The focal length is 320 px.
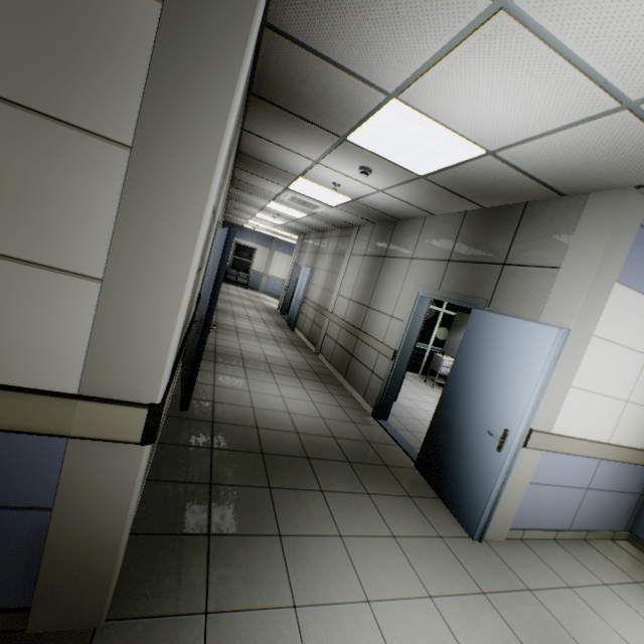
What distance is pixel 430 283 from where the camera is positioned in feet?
15.3

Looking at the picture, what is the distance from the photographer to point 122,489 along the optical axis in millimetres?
1404

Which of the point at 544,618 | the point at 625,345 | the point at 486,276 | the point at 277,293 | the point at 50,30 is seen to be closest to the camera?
the point at 50,30

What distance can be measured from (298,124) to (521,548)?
4704 millimetres

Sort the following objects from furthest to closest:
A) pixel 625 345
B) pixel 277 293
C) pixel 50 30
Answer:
pixel 277 293 > pixel 625 345 > pixel 50 30

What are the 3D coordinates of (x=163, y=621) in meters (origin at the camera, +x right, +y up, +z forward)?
(-0.79, -1.50, 1.61)

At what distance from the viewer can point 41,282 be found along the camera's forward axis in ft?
3.87

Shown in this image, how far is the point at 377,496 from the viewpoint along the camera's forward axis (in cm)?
316

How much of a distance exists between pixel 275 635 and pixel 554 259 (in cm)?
358

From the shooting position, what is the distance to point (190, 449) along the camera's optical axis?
2988 mm

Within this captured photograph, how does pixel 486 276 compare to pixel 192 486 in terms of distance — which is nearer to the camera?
pixel 192 486

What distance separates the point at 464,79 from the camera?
78.7 inches

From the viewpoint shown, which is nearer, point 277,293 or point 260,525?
point 260,525

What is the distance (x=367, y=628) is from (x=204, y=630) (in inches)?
36.6

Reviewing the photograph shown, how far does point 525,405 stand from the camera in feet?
9.04

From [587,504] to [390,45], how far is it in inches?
181

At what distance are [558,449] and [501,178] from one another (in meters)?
2.63

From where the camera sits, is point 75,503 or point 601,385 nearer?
point 75,503

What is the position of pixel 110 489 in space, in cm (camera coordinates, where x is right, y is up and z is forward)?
(-91, -72, 139)

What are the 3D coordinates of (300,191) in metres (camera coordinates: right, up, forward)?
(-0.41, 2.46, 6.08)

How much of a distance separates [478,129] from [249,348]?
5.53 meters

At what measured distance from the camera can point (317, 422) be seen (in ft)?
14.3

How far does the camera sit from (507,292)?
135 inches
